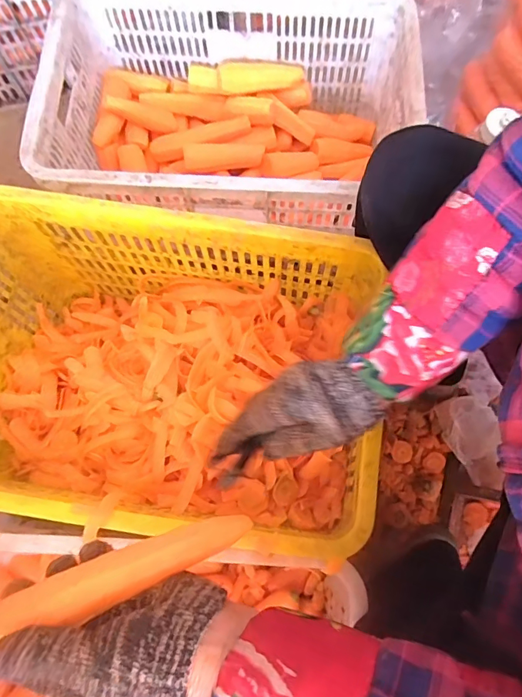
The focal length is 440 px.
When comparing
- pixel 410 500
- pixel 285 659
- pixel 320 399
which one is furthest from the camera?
pixel 410 500

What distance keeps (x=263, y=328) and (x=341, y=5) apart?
51.9 cm

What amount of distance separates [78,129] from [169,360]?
16.09 inches

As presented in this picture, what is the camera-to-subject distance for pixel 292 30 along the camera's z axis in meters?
0.734

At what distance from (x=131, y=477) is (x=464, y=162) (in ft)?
1.637

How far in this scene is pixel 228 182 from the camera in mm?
574

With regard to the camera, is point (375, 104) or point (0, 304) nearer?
point (0, 304)

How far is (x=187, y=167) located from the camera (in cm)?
74.8

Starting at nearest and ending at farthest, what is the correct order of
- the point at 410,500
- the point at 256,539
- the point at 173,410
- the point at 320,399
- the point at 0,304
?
the point at 320,399, the point at 256,539, the point at 173,410, the point at 0,304, the point at 410,500

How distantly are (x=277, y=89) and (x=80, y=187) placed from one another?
40.0 centimetres

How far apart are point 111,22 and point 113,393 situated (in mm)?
601

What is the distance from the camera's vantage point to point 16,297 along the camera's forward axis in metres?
0.662

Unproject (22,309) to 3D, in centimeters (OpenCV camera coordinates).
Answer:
(-35.5, -5.5, 68.1)

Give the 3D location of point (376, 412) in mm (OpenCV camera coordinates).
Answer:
(90, 50, 329)

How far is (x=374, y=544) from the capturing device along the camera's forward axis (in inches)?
26.37

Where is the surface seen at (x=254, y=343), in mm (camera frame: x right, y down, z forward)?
(-7, -5, 587)

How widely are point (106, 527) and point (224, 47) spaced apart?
2.491 feet

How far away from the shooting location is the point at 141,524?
43.2 cm

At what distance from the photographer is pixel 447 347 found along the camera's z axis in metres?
0.309

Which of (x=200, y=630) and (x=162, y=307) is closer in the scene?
(x=200, y=630)

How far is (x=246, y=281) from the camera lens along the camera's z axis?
65.1cm

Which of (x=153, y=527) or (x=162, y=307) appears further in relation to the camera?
(x=162, y=307)

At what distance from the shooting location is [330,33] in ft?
2.412
